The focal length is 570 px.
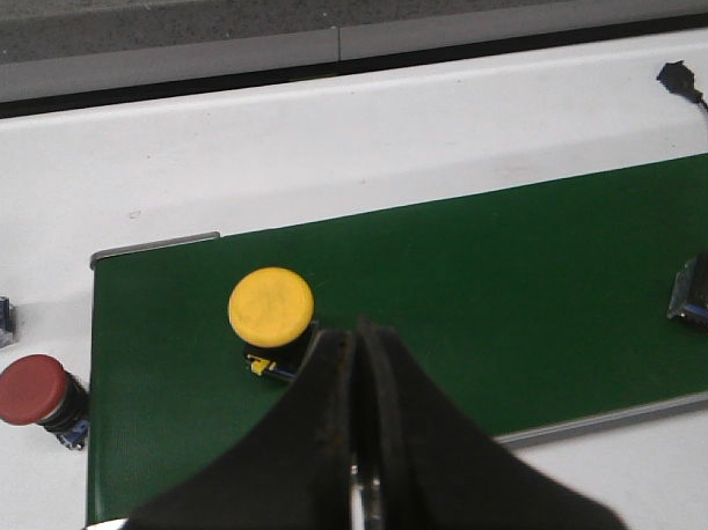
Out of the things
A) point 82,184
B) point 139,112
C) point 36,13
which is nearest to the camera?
point 36,13

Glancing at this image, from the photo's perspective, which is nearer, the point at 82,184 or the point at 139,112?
the point at 82,184

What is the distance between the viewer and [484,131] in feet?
1.546

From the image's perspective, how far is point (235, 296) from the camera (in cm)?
28.0

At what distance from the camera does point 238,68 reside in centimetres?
48.6

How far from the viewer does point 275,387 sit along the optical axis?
0.313m

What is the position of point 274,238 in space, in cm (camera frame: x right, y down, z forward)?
(-5.0, -1.6, 35.2)

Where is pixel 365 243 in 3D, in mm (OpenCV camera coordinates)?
(7, -13, 351)

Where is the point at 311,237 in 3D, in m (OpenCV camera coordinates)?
(-0.027, -0.017, 0.353)

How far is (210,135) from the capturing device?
1.544 feet

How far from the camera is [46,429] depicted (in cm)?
33.8

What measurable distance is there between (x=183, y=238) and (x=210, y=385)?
94mm

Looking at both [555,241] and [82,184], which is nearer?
[555,241]

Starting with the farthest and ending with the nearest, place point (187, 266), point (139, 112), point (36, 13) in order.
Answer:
point (139, 112) → point (36, 13) → point (187, 266)

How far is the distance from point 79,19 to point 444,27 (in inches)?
11.26

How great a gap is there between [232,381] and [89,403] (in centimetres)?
7.7

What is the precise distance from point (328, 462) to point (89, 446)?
278 mm

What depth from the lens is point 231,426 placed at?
305 millimetres

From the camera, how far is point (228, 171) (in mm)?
455

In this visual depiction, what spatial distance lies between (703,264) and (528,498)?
0.316 metres

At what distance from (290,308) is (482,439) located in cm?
20.6

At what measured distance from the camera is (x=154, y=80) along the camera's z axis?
482 mm

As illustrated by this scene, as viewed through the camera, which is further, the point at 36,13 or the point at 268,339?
the point at 36,13
